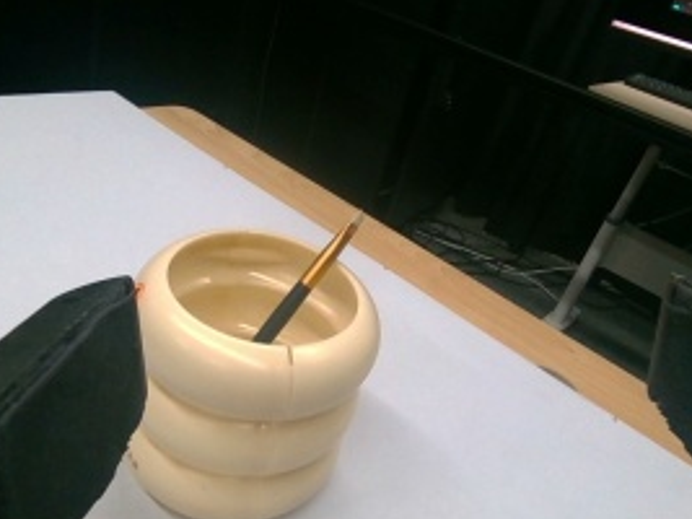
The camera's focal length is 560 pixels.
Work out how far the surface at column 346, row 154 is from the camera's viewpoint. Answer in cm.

170 cm

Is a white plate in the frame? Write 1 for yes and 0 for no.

0

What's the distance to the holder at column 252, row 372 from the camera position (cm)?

20 cm

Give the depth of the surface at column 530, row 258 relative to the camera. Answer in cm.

219 cm

